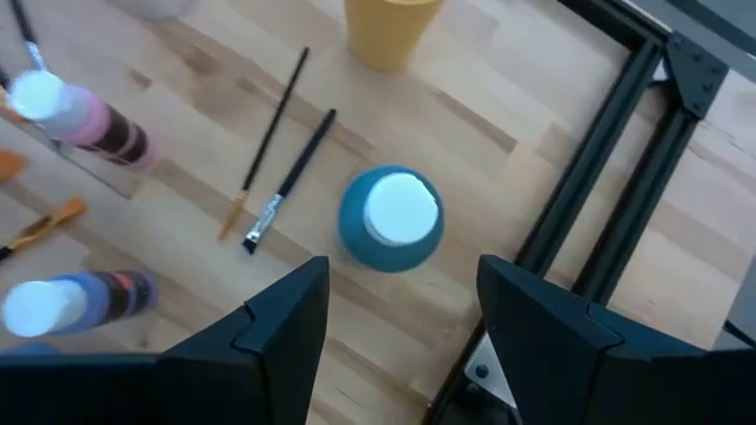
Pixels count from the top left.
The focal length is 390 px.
**If the items were listed from top to bottom as they appear in the image, would the white cap near x=45, y=305 come after the pink bottle near x=79, y=122?**
yes

**To drag a selection box from the center of the white cap near x=45, y=305 to the center of the pink bottle near x=79, y=122 in top-origin pixel coordinates, would the y displacement be positive or negative?**
negative

**To get rid of the pink bottle near x=79, y=122 with a single half-width crop, which side should I cut away, right or left?**
left

